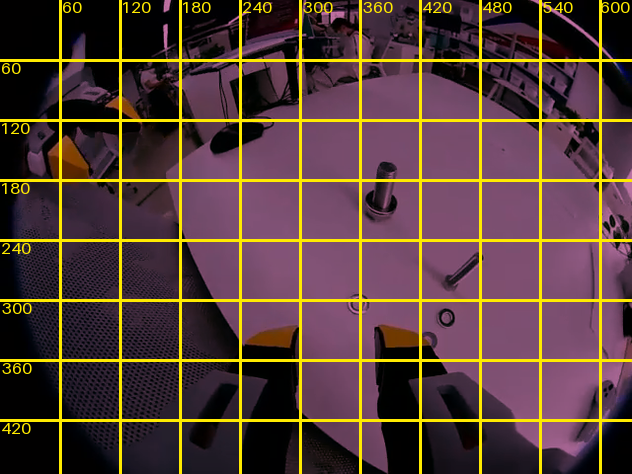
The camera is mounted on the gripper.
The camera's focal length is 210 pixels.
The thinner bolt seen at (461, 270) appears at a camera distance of 15.2 cm.
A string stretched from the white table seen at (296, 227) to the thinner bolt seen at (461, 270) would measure 17.3 cm.
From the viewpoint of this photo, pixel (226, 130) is 32.6 cm away.
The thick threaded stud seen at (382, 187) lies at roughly 19.2 cm from the camera.
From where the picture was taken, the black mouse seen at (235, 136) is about 32.5 cm away.
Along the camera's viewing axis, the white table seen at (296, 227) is 22.6 cm out.
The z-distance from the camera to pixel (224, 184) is 27.9 cm.
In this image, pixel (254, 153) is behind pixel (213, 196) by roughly 5.0 cm.
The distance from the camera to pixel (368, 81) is 51.7 cm.
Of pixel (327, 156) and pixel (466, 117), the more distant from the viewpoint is pixel (466, 117).
